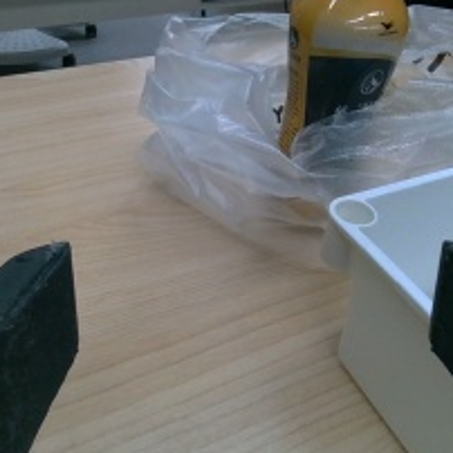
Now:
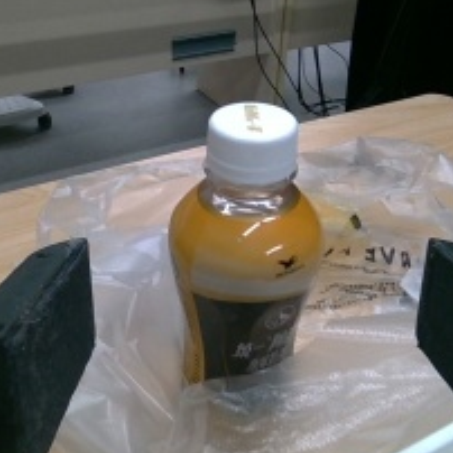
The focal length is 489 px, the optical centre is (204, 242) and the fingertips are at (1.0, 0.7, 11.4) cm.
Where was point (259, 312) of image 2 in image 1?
[358, 72]
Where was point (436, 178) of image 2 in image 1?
out of view
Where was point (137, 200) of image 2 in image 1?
[225, 51]
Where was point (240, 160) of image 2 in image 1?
out of view
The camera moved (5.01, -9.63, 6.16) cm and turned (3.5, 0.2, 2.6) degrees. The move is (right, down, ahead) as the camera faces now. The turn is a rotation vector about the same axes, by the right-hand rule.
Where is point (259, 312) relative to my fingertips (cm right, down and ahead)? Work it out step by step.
In image 1: (358, 72)
Lens distortion: small
With the camera's turn undone = (358, 72) rotated by (-3.5, -0.2, -2.6) degrees = (346, 98)
Parallax in y = 98 - 312 = -214 px
Pixels from centre = 98 - 242 = -144 px
Depth = (focal length · move down - pixels from centre · move ahead) / parallax = (489 · (-9.63) - (-144) · 6.16) / (-214) = (-4709.07 - (-887.04)) / (-214) = -3822.03 / (-214) = 17.9 cm
Right of the camera = (x - centre x) · depth / focal length = (259 - 204) · 17.9 / 489 = 2.0 cm
Down from the camera = (y - centre y) · depth / focal length = (312 - 242) · 17.9 / 489 = 2.6 cm
From the fingertips = (right, down, depth) - fingertips = (2.0, 2.6, 17.9) - (1.0, 0.7, 11.4) = (1.0, 1.9, 6.5) cm
Is that point where the fingertips would close? no
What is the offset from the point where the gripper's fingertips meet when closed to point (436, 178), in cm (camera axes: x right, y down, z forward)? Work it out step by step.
In image 1: out of view, so can't triangulate
Depth ≈ 30.2 cm
Right of the camera = (x - centre x) · depth / focal length = (436 - 204) · 30.2 / 489 = 14.3 cm
Down from the camera = (y - centre y) · depth / focal length = (178 - 242) · 30.2 / 489 = -4.0 cm
From the fingertips = (right, down, depth) - fingertips = (14.3, -4.0, 30.2) - (1.0, 0.7, 11.4) = (13.3, -4.7, 18.8) cm
Is that point where the fingertips would close? no
